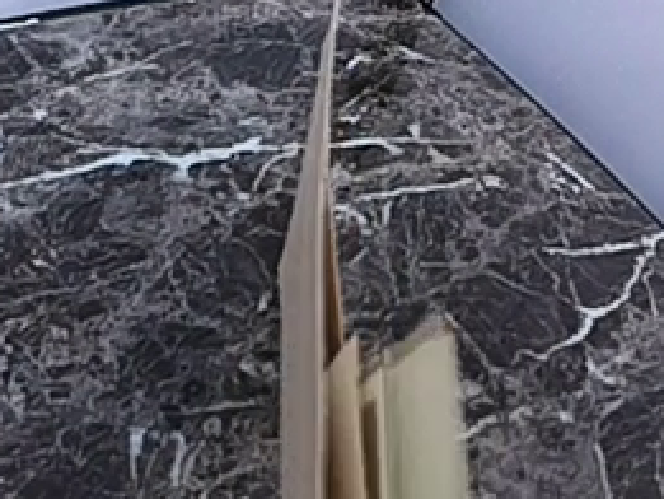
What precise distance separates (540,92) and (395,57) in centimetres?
16.4

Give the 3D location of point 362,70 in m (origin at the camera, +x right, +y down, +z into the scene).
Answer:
(0.020, -0.117, 0.562)

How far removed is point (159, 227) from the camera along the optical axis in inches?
16.00

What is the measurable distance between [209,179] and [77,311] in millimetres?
113

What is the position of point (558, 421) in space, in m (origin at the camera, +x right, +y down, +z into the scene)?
(0.108, 0.080, 0.400)

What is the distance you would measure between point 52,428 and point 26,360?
0.112 feet

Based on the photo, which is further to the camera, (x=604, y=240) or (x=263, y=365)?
(x=604, y=240)

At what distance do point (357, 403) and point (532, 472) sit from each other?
0.29m

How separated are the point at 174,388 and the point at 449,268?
6.62 inches

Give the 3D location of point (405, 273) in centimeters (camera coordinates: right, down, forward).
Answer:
(3.7, 1.2, 43.7)

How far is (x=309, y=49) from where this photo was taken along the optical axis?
0.56m

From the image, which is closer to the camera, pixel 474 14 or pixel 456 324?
pixel 456 324

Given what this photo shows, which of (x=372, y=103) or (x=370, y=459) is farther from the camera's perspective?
(x=372, y=103)

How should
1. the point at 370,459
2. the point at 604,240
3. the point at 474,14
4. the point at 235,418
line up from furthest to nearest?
the point at 474,14
the point at 604,240
the point at 235,418
the point at 370,459

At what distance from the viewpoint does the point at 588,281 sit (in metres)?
0.48

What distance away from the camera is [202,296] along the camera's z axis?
0.39 meters

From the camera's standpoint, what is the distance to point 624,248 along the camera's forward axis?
0.52 meters

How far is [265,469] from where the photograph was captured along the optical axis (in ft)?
1.09

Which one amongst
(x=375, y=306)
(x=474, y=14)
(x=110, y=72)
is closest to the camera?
(x=375, y=306)

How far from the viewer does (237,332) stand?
1.235ft

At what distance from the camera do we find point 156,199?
0.42m

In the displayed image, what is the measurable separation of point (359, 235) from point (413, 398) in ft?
1.12

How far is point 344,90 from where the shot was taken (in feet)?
1.77
